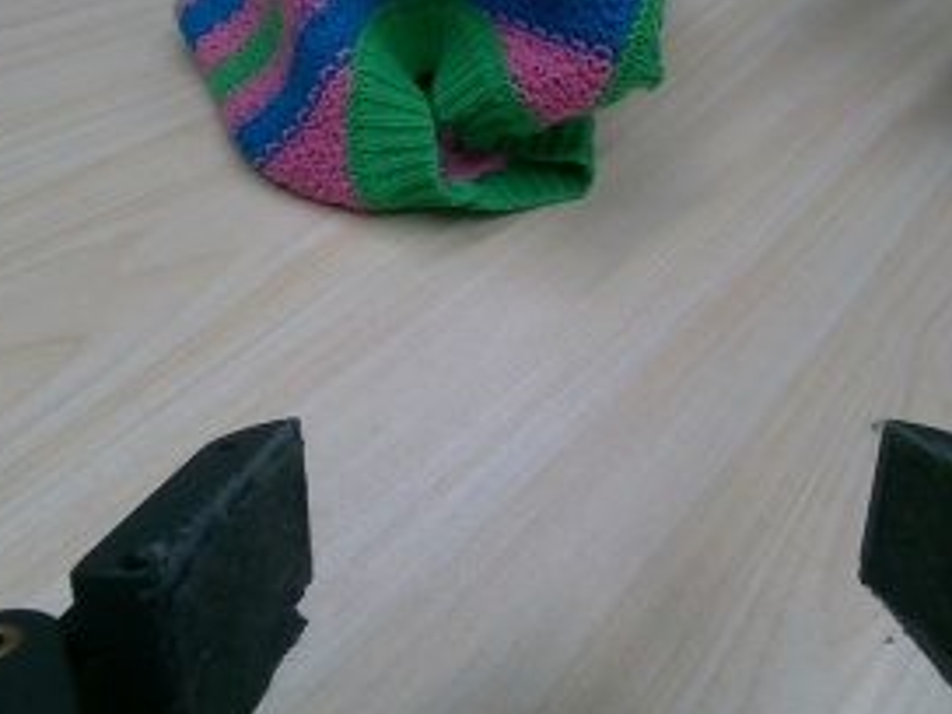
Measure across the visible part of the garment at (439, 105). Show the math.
Real span ≈ 11.5 cm
Opposite edges: (215, 105), (614, 105)
Span in pixels = 614 - 215 = 399 px
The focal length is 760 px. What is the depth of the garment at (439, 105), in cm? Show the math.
Depth = focal length · real span / span in pixels = 760 · 11.5 / 399 = 21.9 cm
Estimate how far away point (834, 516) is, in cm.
17.0
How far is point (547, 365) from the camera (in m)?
0.19
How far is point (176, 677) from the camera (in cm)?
6.4
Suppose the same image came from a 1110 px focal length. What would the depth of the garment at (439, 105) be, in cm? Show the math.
Depth = focal length · real span / span in pixels = 1110 · 11.5 / 399 = 32.0 cm
